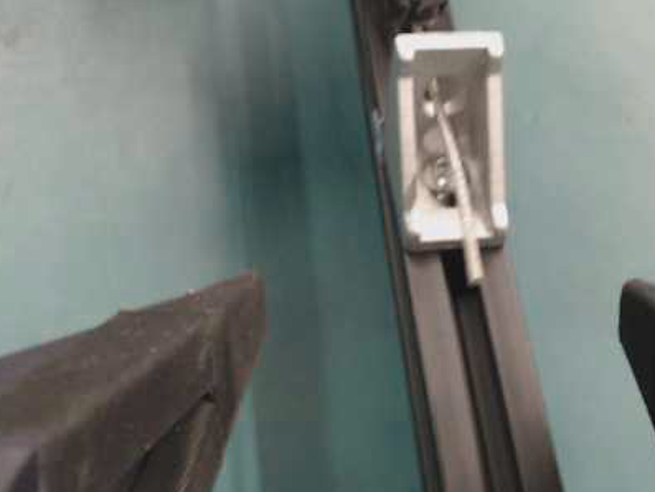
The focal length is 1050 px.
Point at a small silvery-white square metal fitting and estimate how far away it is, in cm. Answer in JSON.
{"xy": [461, 63], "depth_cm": 18.6}
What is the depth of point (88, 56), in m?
0.255
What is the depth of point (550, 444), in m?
0.168
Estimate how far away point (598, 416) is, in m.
0.214
